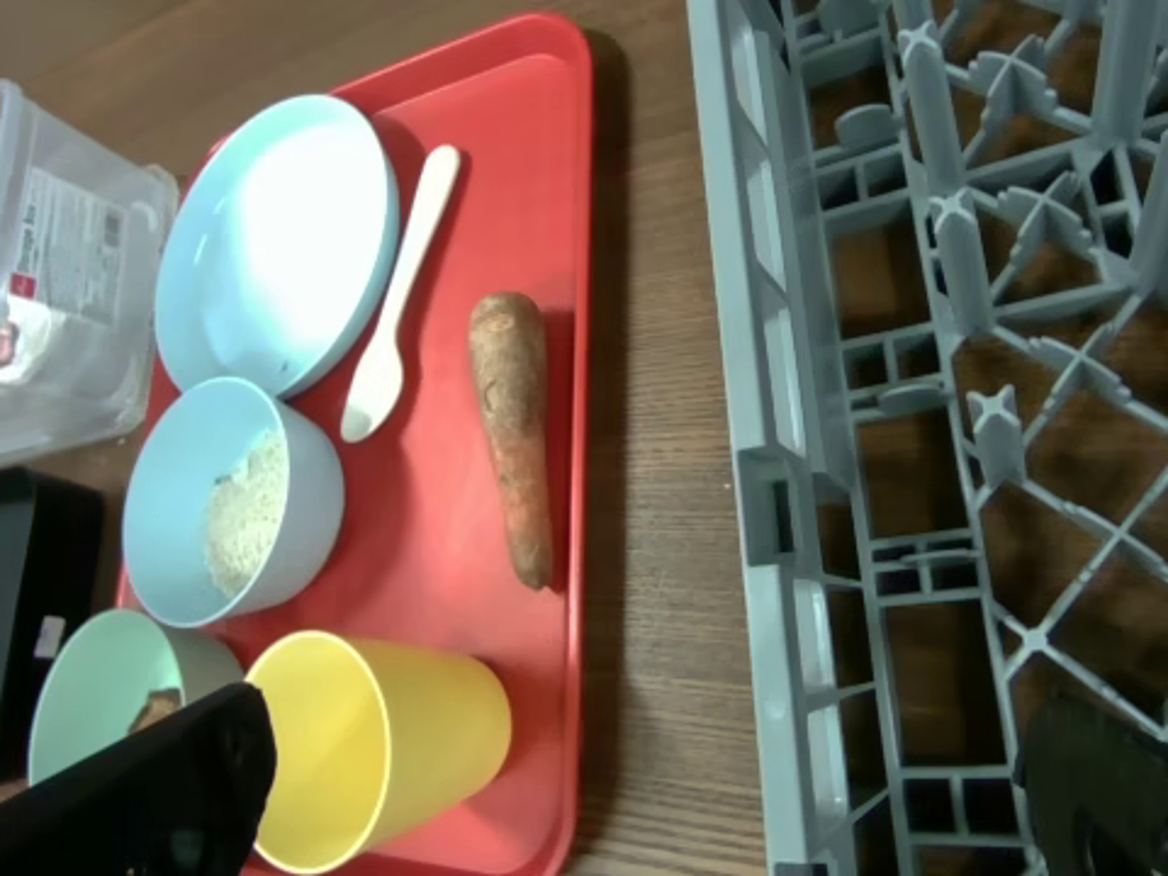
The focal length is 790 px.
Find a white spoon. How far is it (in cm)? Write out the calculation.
Position in the image: (380, 375)
Edges: (359, 438), (455, 149)
Size in the image = √((455 − 359)² + (438 − 149)²) = 305 px
Actual size ≈ 15.3 cm
Depth = focal length × actual size ÷ size in the image = 790 × 15.3 ÷ 305 = 39.6 cm
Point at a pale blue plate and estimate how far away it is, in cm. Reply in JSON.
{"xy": [273, 276], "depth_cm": 45.2}
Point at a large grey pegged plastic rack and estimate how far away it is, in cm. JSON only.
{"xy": [813, 40], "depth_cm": 31.1}
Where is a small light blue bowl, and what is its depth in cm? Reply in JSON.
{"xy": [225, 414], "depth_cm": 39.0}
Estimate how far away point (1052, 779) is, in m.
0.09
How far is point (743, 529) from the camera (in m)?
0.19
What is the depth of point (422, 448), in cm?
37.6
